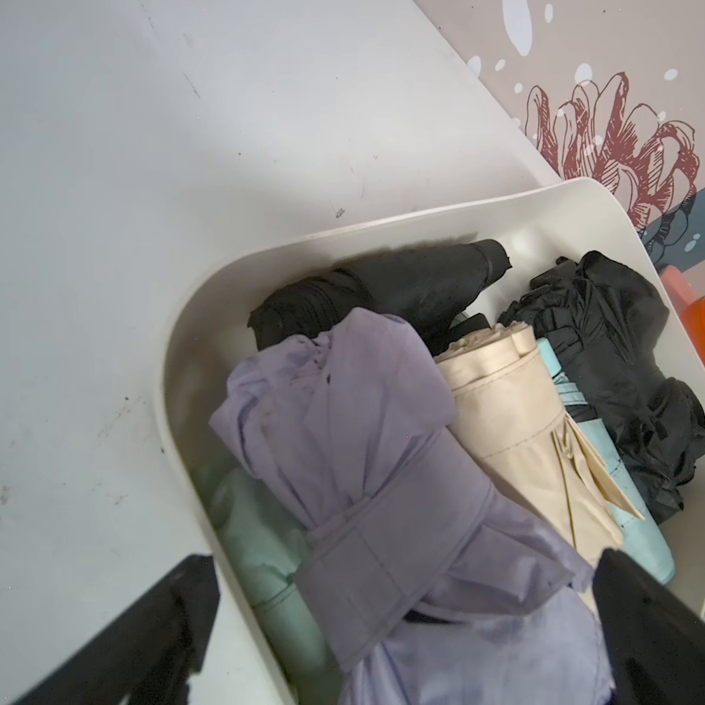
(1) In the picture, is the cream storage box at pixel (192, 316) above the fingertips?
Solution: Yes.
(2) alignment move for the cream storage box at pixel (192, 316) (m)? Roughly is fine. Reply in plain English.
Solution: Approximately 0.07 m to the left and 0.04 m up.
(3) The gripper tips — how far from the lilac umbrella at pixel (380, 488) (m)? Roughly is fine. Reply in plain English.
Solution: 0.03 m.
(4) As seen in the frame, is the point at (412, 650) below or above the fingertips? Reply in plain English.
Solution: The point at (412, 650) appears below the fingertips in the frame.
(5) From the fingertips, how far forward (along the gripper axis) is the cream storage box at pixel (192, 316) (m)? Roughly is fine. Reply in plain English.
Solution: Something like 0.06 m.
